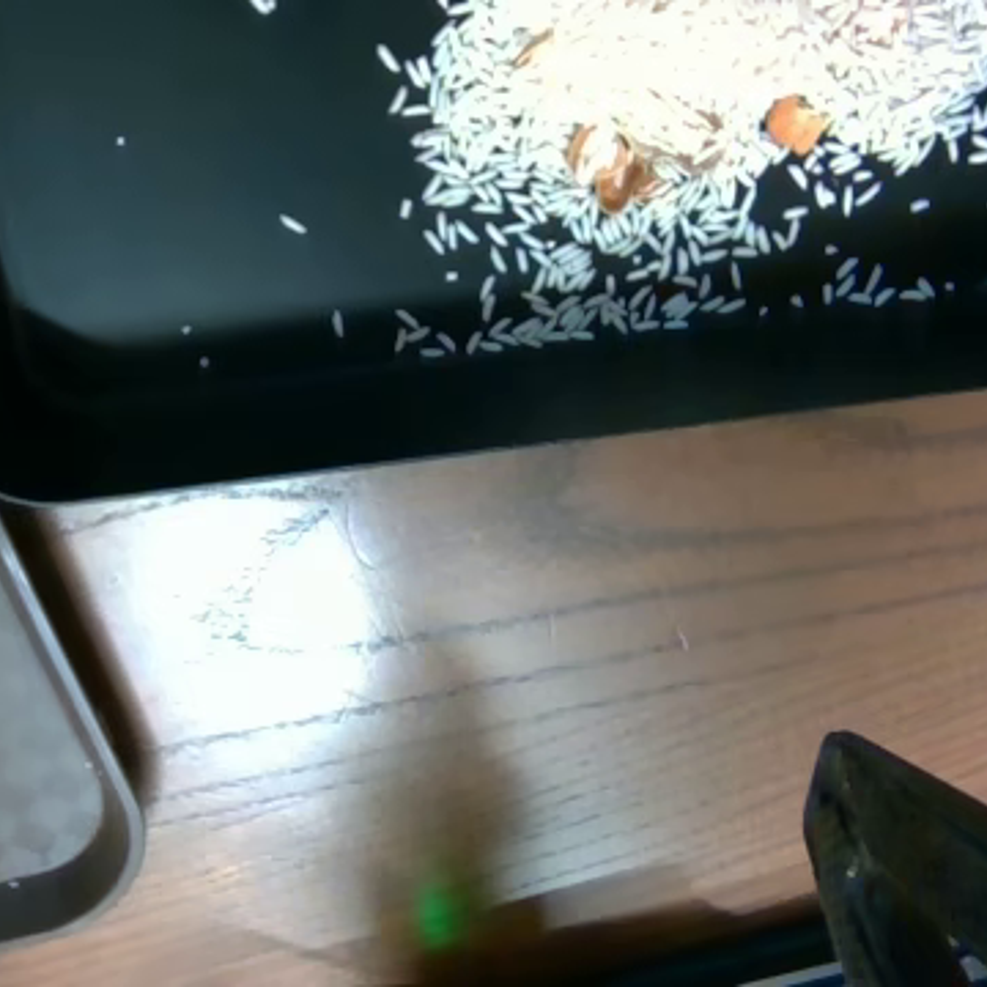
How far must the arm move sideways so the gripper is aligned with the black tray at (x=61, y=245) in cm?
left 7.4
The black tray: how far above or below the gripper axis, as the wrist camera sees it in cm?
up 3.7
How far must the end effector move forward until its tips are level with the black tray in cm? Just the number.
14.1
